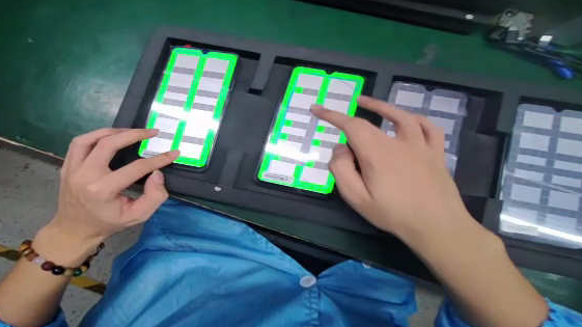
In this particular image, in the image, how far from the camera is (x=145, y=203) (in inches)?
10.77

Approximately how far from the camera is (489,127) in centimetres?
38.9

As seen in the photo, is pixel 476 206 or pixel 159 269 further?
pixel 159 269

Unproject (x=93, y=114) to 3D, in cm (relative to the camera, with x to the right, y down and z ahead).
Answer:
(-21.9, -7.1, 31.8)

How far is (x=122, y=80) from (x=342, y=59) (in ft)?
0.782

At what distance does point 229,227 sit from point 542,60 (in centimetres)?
43.7

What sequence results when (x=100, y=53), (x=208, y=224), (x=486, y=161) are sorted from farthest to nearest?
(x=208, y=224) → (x=486, y=161) → (x=100, y=53)

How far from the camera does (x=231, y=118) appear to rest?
12.95 inches

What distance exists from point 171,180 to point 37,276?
16.3 cm

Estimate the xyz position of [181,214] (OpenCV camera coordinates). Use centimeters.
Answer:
(-16.9, 10.8, 49.5)

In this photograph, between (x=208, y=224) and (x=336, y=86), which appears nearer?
(x=336, y=86)

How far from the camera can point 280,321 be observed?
31.0 cm

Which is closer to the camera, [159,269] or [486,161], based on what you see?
[486,161]

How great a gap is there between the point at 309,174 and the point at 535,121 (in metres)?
0.228

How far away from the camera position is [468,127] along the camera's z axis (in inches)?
15.12

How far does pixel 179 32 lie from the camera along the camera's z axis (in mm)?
304

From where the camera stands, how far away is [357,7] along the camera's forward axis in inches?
13.93

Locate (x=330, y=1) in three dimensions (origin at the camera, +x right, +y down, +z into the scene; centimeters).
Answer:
(4.4, -22.9, 34.6)

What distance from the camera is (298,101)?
33.8 centimetres

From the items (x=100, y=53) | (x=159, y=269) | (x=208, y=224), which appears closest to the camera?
(x=100, y=53)

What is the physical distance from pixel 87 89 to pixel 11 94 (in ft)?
0.314

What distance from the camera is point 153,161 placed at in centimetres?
28.0

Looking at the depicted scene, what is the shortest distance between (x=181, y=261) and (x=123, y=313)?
10.0 cm
